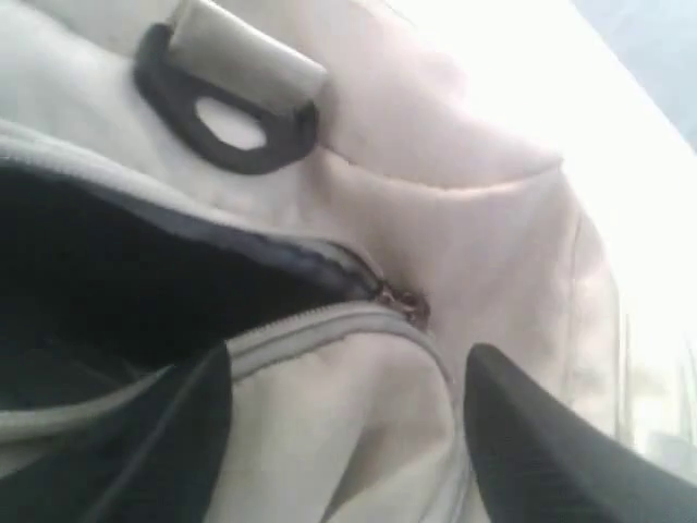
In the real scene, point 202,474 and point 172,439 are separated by 0.020 m, point to point.
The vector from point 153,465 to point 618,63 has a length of 0.476 m.
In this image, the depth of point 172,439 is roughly 0.084 m.
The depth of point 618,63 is 0.443 m.
